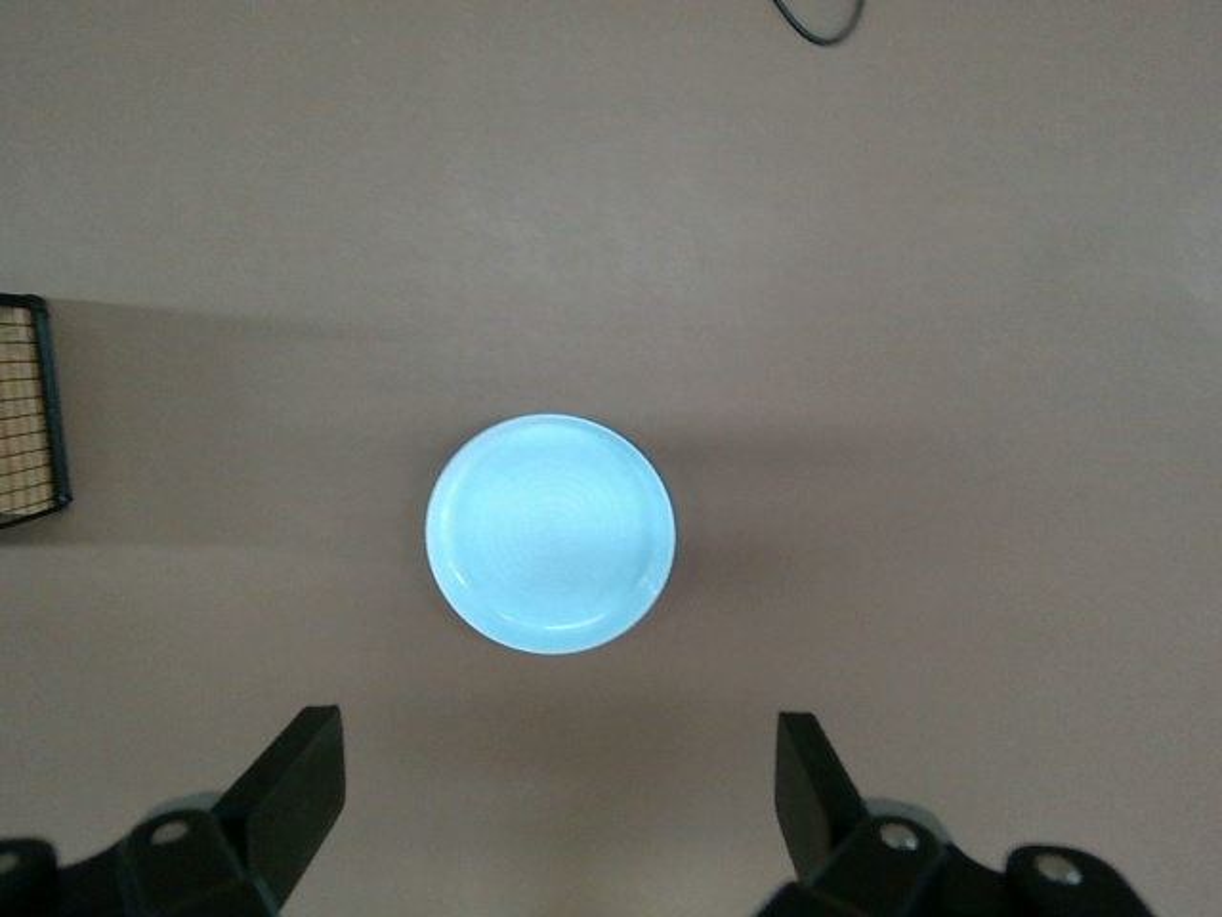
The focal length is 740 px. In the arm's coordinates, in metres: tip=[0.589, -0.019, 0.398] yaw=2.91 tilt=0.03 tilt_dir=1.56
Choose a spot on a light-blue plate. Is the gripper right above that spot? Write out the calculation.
Light-blue plate: at (548, 526)
Going straight down, the gripper lands at: (592, 463)
Offset right in the image ≈ -0.035 m
Offset up in the image ≈ -0.048 m
Image right, in the arm's axes = (cos(yaw), sin(yaw)) = (cos(2.91), sin(2.91)) = (-0.973, 0.230)
Image up, in the arm's axes = (-sin(yaw), cos(yaw)) = (-0.230, -0.973)
Move = offset right × image right + offset up × image up = -0.035 × (-0.973, 0.230) + (-0.048) × (-0.230, -0.973) = (0.045, 0.039) m
Goal = tip + move = (0.589, -0.019) + (0.045, 0.039) = (0.634, 0.020) m
Length of the move = √(0.045² + 0.039²) = 0.060 m
Lined up (within 0.02 m)? 0.060 ≥ 0.02, so no
